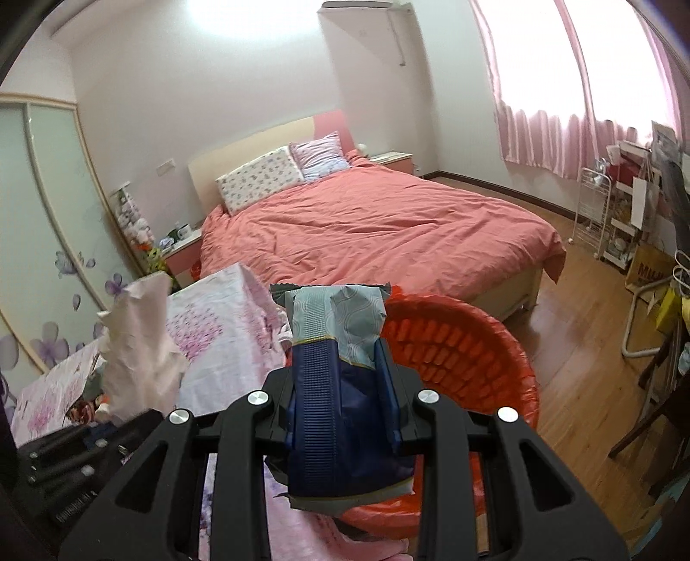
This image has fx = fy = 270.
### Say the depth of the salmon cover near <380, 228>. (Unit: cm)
112.1 cm

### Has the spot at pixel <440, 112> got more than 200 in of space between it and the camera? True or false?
false

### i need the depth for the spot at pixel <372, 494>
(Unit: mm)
69 mm

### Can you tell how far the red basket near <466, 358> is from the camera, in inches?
13.0 in

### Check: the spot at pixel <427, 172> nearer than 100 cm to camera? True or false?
false

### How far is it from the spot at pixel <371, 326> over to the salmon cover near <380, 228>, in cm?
104.8 cm

